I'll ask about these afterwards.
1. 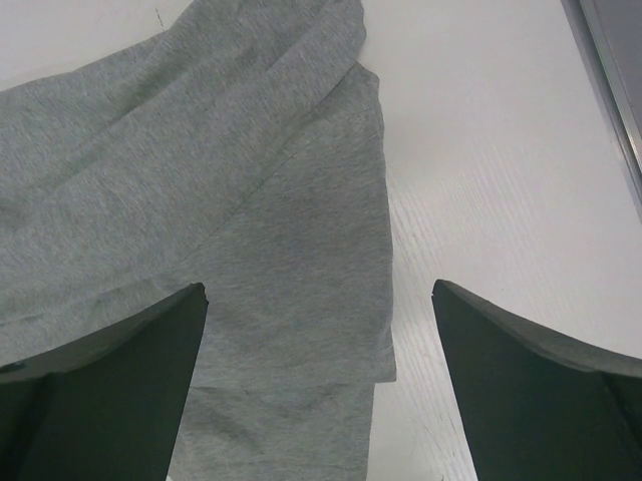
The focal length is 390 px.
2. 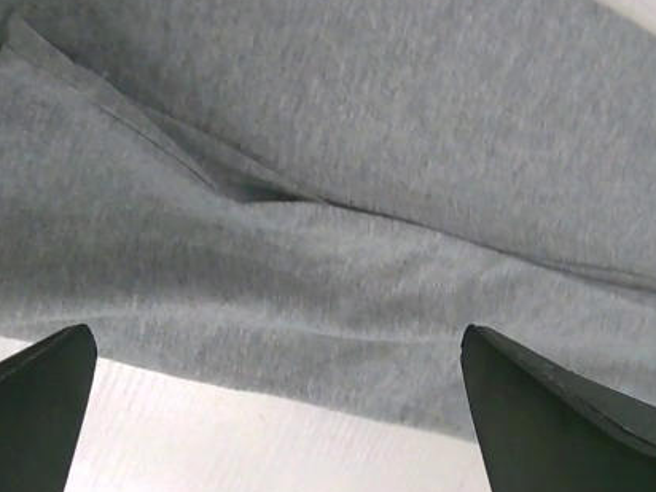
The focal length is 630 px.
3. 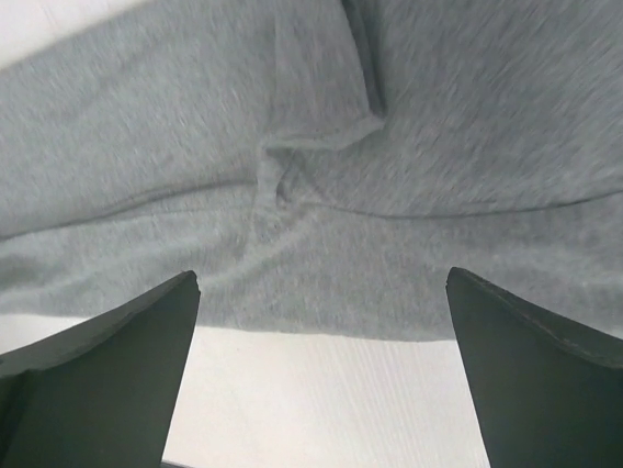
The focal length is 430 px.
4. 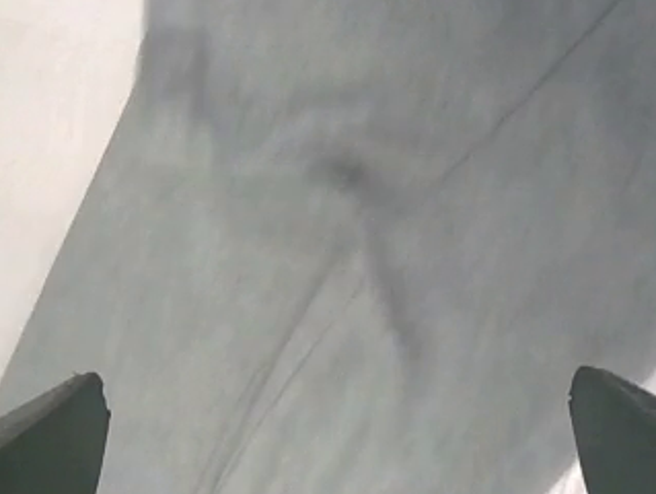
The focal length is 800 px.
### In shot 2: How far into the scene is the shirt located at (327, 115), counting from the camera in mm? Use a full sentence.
In camera coordinates, the shirt located at (327, 115) has a depth of 239 millimeters.

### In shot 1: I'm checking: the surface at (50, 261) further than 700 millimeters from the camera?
No

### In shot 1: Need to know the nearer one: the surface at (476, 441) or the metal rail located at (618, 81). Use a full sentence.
Checking the surface at (476, 441) against the metal rail located at (618, 81), the one with less depth is the surface at (476, 441).

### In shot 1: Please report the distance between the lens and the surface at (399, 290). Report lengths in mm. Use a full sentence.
The surface at (399, 290) has a depth from the camera of 297 millimeters.

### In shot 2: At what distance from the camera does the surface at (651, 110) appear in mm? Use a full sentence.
The distance from the camera to the surface at (651, 110) is 292 millimeters.

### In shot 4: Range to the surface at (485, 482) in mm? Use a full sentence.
In camera coordinates, the surface at (485, 482) has a depth of 279 millimeters.

